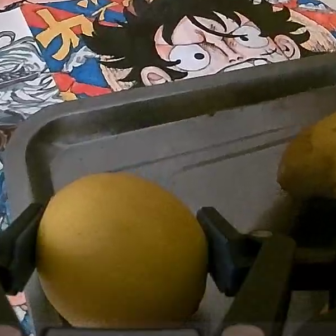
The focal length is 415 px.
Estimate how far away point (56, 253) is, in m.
0.114
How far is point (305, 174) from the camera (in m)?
0.161
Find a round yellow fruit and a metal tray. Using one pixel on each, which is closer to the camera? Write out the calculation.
Round yellow fruit: pixel (121, 247), depth: about 11.1 cm
Metal tray: pixel (174, 113), depth: about 23.6 cm
Comparison: 11.1 < 23.6
Closer to the camera: round yellow fruit
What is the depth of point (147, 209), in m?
0.122
